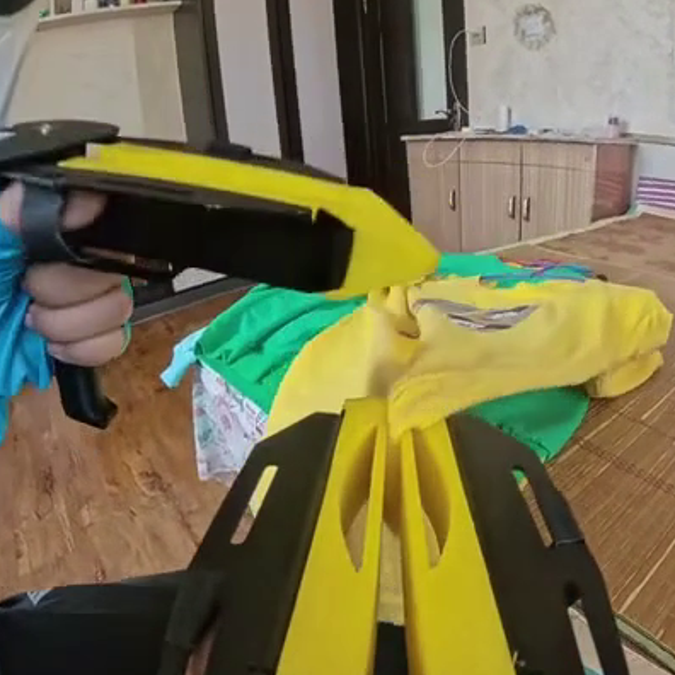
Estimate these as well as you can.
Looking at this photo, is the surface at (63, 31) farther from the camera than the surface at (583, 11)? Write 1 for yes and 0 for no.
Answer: 1
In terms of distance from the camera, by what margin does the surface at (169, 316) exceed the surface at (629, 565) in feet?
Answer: 11.2 ft.
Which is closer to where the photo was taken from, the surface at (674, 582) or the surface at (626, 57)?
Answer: The surface at (674, 582).
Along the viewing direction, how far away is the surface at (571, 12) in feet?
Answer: 8.0 ft.
